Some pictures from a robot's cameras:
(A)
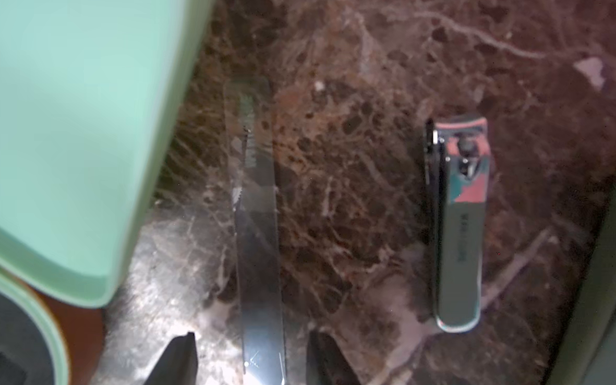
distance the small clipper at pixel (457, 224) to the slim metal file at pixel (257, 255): 2.1 inches
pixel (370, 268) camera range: 4.4 inches
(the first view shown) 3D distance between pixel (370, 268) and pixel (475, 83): 2.2 inches
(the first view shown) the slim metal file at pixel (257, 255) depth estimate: 4.2 inches
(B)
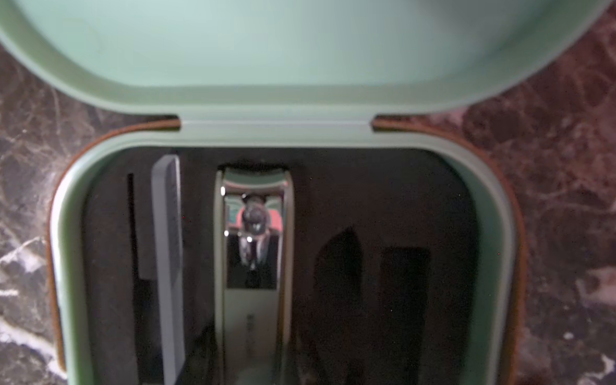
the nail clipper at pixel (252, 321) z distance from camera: 3.4 inches
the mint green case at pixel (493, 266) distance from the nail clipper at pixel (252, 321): 2.5 inches
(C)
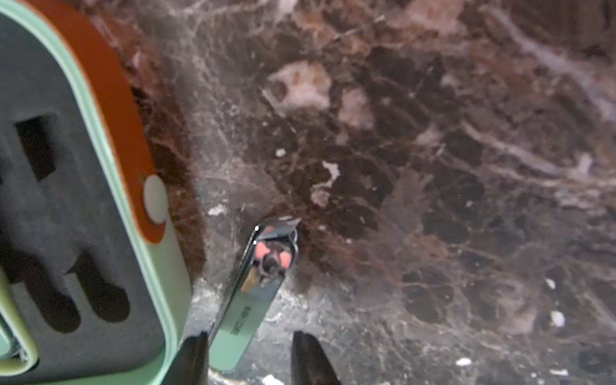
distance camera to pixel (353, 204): 4.0 inches
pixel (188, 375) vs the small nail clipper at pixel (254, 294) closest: pixel (188, 375)
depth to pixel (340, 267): 4.3 inches
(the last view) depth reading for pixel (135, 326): 3.8 inches
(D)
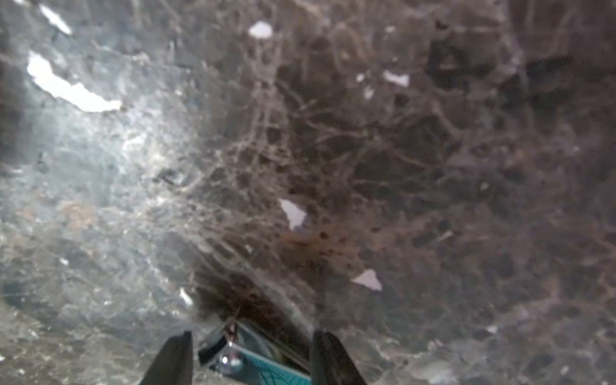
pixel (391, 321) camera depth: 4.3 inches
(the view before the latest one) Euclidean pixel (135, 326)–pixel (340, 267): 2.4 inches
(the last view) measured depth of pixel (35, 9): 2.3 inches
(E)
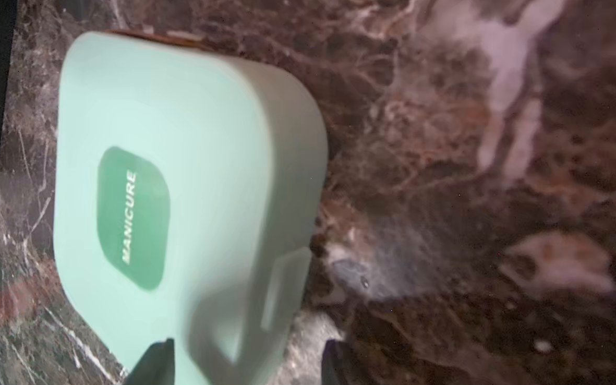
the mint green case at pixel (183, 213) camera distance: 3.6 inches
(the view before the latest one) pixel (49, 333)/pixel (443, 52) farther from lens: pixel (49, 333)
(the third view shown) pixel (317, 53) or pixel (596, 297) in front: pixel (317, 53)
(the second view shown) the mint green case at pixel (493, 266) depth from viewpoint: 4.1 inches
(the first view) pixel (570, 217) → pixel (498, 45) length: 1.9 inches
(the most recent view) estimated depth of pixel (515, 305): 3.4 inches
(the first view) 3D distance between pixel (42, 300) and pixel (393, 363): 4.0 inches
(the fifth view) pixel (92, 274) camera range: 4.8 inches
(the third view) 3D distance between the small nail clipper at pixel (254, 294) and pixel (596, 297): 3.9 inches
